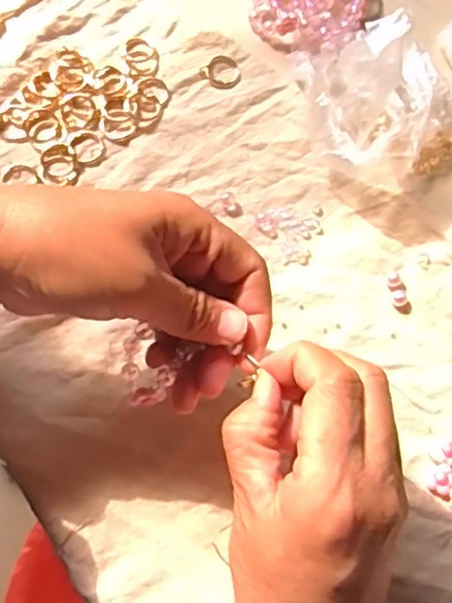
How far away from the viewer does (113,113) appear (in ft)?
1.250

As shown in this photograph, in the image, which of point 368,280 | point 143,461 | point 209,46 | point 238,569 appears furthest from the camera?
point 209,46

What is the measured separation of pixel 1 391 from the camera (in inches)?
12.98

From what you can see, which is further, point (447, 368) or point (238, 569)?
point (447, 368)

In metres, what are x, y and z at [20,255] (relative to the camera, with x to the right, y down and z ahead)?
(-0.078, -0.017, 0.231)

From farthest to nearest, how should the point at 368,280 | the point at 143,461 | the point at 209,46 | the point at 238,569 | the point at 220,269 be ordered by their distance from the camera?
the point at 209,46 → the point at 368,280 → the point at 143,461 → the point at 220,269 → the point at 238,569

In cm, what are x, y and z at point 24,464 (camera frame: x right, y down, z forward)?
(-10.5, 8.5, 32.2)

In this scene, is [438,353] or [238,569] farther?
[438,353]

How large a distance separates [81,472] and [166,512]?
4.9 centimetres

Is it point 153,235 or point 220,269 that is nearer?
point 153,235

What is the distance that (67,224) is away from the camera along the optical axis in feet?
0.772

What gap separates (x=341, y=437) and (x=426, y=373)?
0.137 meters

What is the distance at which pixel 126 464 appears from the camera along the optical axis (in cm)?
32.4

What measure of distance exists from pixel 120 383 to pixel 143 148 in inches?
5.76

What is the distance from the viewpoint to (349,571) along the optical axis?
225mm

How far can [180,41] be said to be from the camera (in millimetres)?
400

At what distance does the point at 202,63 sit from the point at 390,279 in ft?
0.610

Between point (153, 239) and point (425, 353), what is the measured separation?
0.182 m

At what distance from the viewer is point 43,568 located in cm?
77.6

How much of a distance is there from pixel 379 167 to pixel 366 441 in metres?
0.178

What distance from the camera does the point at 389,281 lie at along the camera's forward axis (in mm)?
356

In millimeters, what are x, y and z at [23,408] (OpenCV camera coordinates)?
(-108, 57, 329)

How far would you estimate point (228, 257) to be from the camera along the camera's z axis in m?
0.276
